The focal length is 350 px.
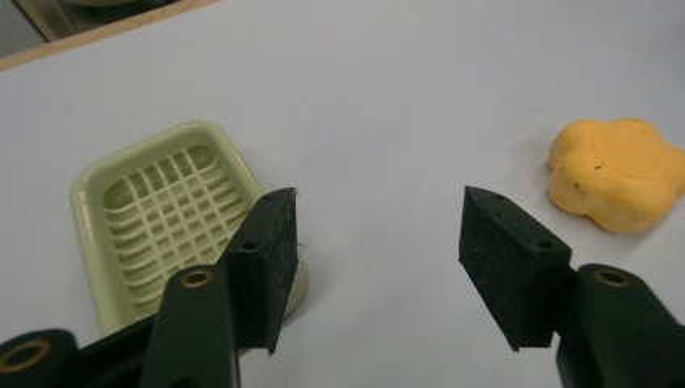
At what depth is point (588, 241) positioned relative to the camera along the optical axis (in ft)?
0.606

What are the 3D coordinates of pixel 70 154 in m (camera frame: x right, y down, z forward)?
(-0.187, -0.027, 0.239)

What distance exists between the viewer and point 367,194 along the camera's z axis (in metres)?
0.209

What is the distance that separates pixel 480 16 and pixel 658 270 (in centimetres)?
24.5

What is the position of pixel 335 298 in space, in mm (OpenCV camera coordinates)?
(-4, 52, 174)

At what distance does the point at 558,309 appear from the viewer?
0.072m

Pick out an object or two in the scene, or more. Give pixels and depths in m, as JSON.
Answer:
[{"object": "dish", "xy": [152, 219], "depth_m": 0.190}, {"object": "soap", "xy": [616, 172], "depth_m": 0.169}]

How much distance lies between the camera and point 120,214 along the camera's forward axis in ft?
0.620

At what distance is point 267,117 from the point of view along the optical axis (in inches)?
9.89

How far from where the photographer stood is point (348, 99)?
0.848 ft

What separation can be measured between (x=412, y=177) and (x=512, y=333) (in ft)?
0.470

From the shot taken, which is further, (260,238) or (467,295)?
(467,295)

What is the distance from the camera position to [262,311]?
7.4 cm

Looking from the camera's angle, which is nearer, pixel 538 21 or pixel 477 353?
pixel 477 353

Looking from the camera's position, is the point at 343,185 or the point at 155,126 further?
the point at 155,126

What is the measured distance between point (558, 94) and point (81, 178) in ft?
1.010

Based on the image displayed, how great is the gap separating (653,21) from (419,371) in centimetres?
35.2

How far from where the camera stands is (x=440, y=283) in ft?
0.577
